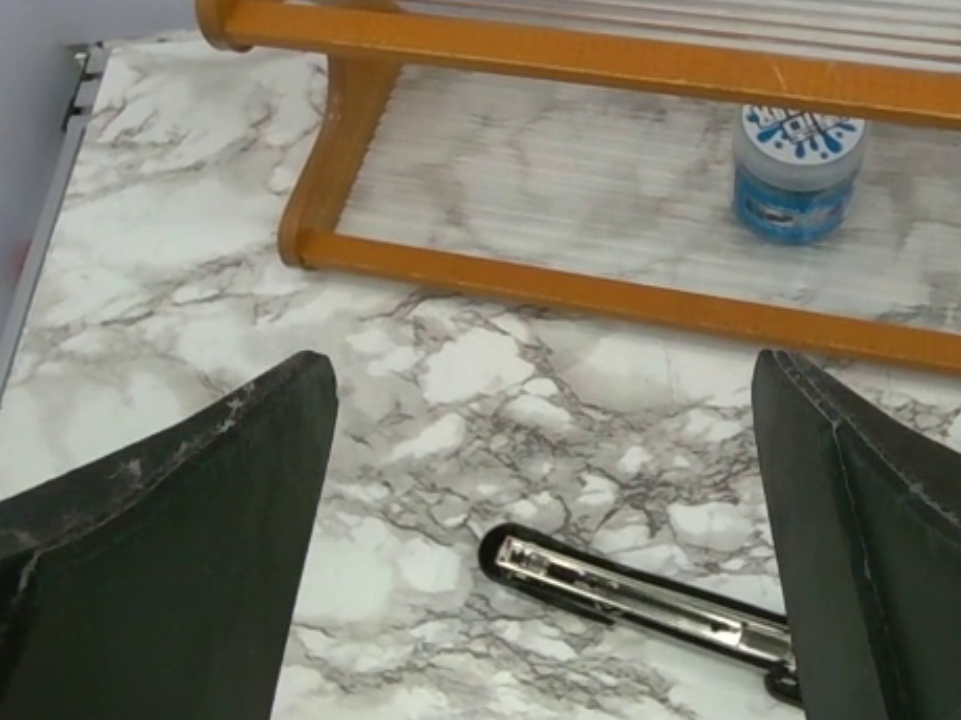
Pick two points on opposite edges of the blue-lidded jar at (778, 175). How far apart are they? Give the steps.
Actual size ~ 5.8 cm
Endpoints: (734, 169), (852, 185)
Size in pixels = sqrt((852 - 734)**2 + (185 - 169)**2) = 119 px
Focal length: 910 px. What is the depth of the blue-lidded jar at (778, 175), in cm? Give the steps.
Distance from the camera = focal length * actual size / size in pixels = 910 * 5.8 / 119 = 44.4 cm
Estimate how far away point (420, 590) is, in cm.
42.7
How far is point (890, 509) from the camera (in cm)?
8.7
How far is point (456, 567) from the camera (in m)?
0.431
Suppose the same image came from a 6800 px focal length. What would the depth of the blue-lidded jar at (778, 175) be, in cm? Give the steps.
Distance from the camera = focal length * actual size / size in pixels = 6800 * 5.8 / 119 = 331.4 cm
